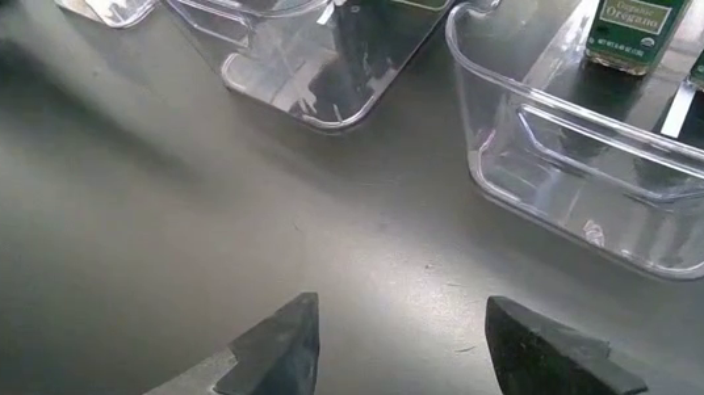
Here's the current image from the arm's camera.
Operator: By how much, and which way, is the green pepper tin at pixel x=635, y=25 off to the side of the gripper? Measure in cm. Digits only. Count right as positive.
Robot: 15.1
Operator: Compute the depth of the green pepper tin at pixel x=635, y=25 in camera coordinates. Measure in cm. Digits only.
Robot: 25.1
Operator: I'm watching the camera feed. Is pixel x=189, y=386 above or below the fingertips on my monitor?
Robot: below
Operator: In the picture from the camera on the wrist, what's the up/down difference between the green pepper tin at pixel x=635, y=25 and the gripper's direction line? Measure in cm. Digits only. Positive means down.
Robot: -8.7
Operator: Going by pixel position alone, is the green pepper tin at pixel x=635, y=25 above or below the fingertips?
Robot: above
